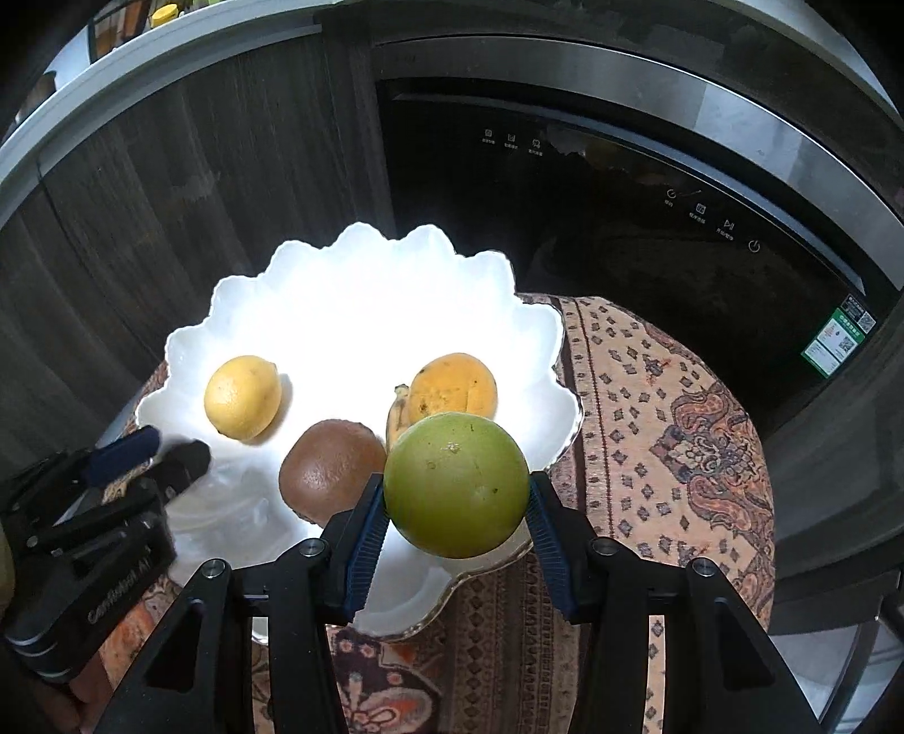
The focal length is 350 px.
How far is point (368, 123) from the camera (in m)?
0.362
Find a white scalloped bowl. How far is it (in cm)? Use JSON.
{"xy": [346, 319], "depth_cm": 26.5}
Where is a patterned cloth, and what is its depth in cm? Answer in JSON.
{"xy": [664, 467], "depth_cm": 20.8}
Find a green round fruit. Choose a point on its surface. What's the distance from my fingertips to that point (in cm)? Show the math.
Where the fingertips would meet: at (460, 484), depth ≈ 12.9 cm
Green round fruit: at (456, 477), depth ≈ 9.2 cm
Forward = object depth − fingertip depth = 9.2 − 12.9 = -3.7 cm
Right of the fingertips ≈ -0.1 cm
Down from the fingertips ≈ -1.2 cm
Total distance = √(forward² + right² + down²) = √((-3.7)² + (-0.1)² + (-1.2)²) = 3.9 cm
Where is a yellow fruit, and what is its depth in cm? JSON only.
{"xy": [243, 393], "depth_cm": 19.5}
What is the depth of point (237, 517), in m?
0.185
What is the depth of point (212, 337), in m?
0.225
